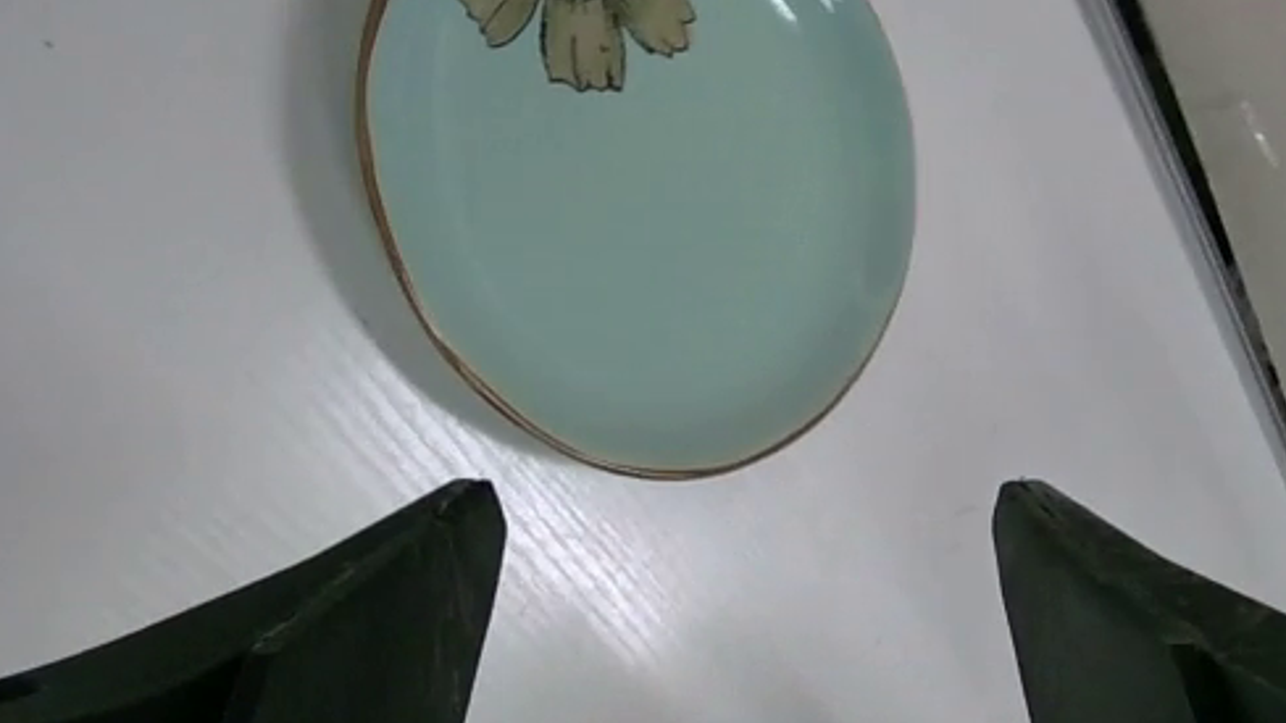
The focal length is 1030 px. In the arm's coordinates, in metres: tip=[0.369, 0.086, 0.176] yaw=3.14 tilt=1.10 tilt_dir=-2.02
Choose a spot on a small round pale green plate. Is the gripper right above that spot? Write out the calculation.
Small round pale green plate: pixel (640, 164)
Where the gripper would land: (370, 468)
Error right in the image ≈ 0.077 m
Error up in the image ≈ 0.091 m
Image right, in the arm's axes = (cos(yaw), sin(yaw)) = (cos(3.14), sin(3.14)) = (-1.000, 0.002)
Image up, in the arm's axes = (-sin(yaw), cos(yaw)) = (-0.002, -1.000)
Move = error right · image right + error up · image up = 0.077 · (-1.000, 0.002) + 0.091 · (-0.002, -1.000) = (-0.077, -0.091) m
New position = tip + move = (0.369, 0.086) + (-0.077, -0.091) = (0.292, -0.005) m
Length of the move = √((-0.077)² + (-0.091)²) = 0.119 m
Lined up (within 0.02 m)? 0.119 ≥ 0.02, so no
